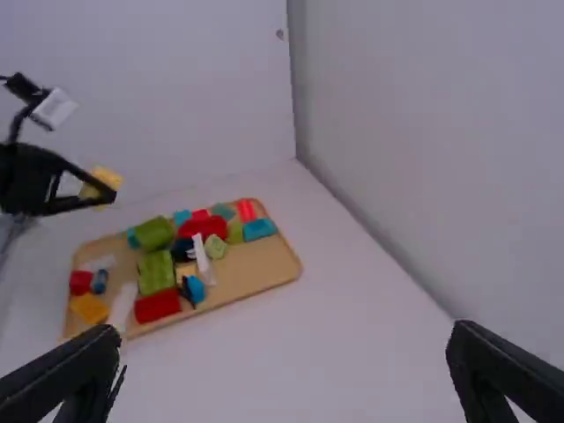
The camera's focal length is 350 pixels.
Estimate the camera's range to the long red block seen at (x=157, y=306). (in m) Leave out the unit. 0.522
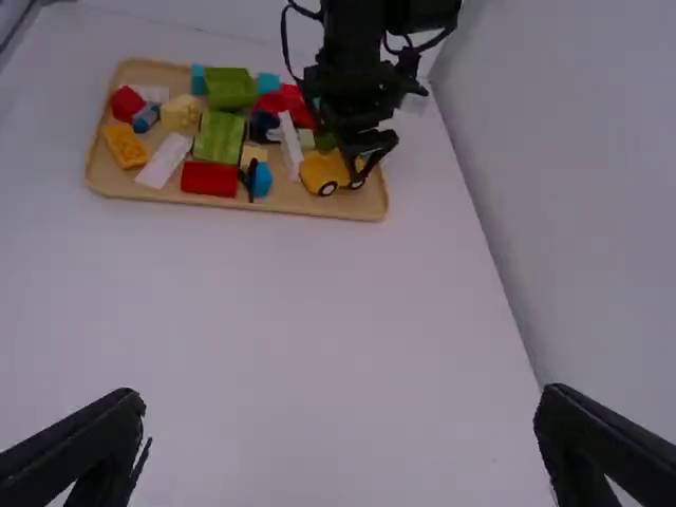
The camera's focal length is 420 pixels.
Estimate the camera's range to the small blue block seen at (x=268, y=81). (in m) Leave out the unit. 0.624
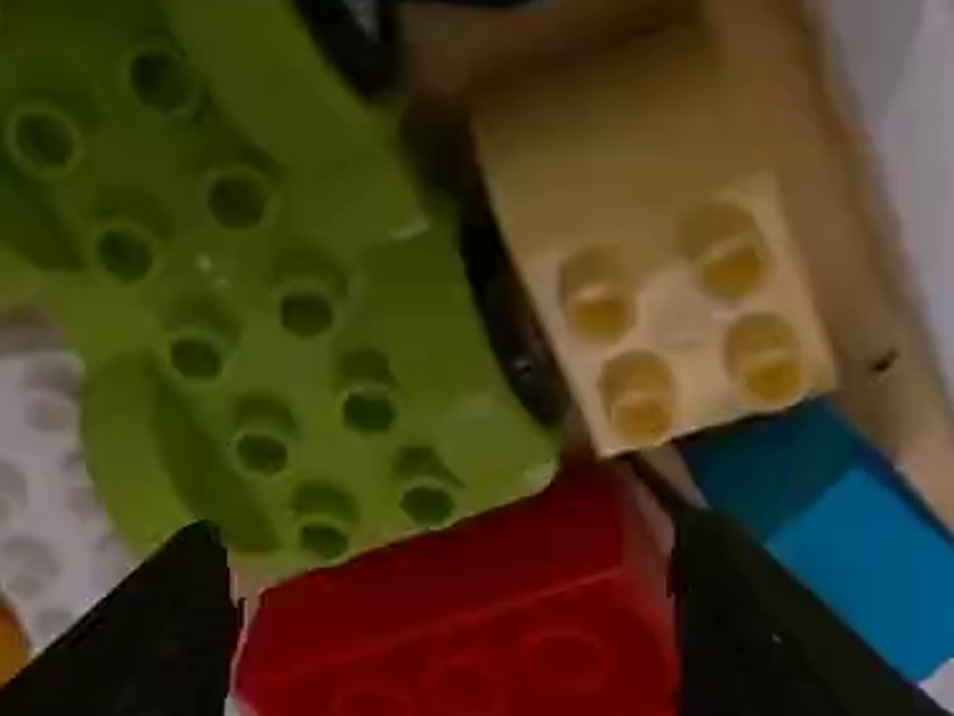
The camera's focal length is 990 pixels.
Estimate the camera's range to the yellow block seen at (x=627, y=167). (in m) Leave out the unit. 0.117
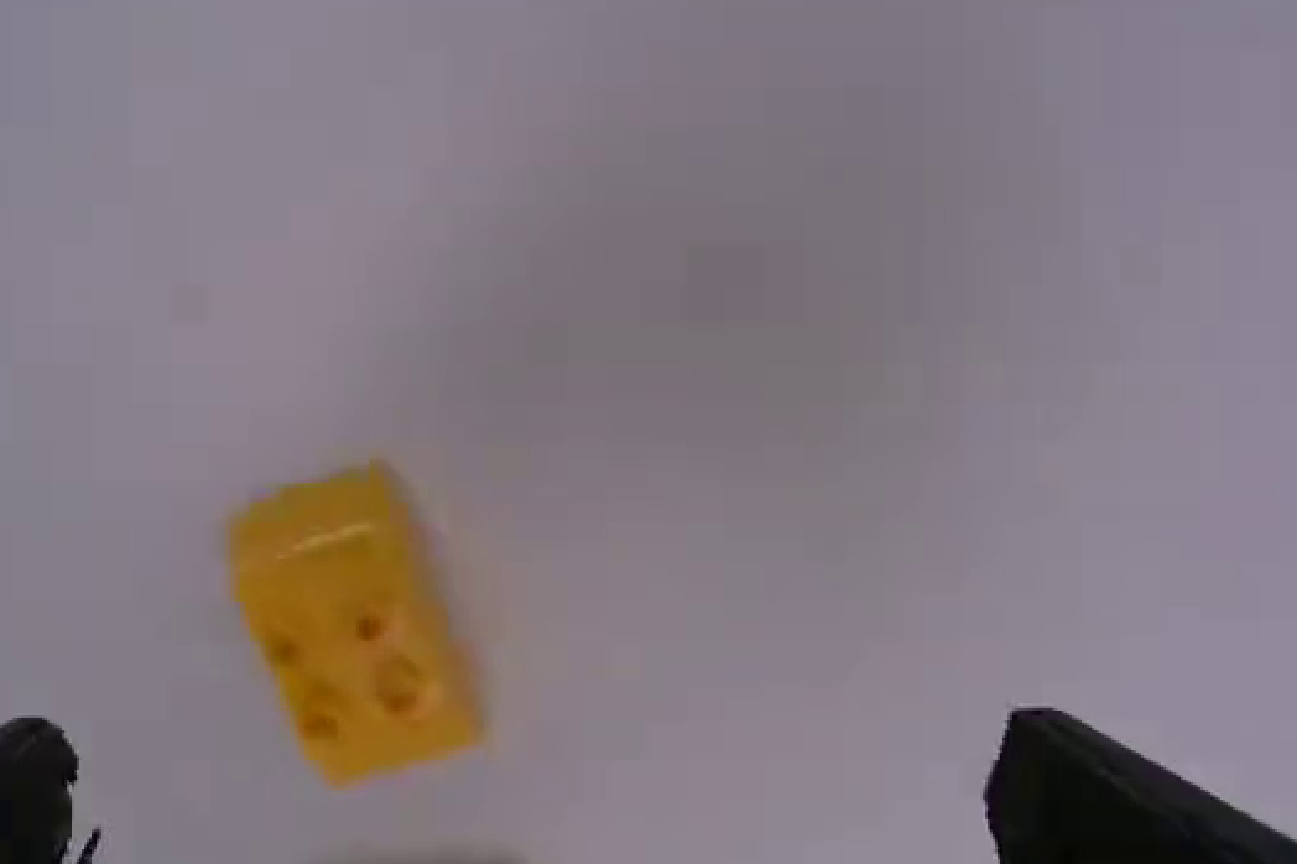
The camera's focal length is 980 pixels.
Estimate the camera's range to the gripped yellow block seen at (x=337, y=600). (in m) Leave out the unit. 0.172
